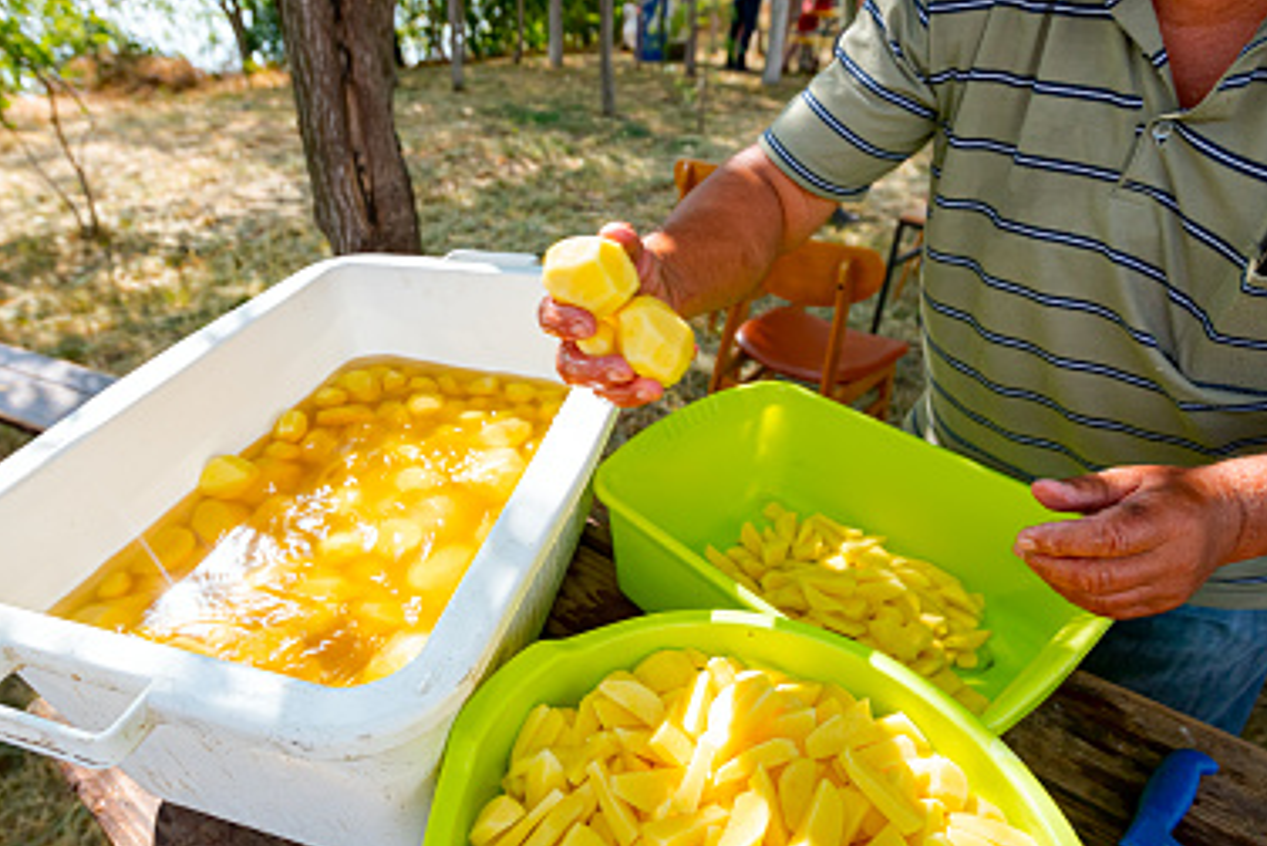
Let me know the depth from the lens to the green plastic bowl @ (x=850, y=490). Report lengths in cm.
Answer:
around 81.5 cm
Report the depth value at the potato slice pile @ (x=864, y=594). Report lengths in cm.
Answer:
around 66.4 cm
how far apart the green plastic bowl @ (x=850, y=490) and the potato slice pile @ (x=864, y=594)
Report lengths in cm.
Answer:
around 17.1 cm
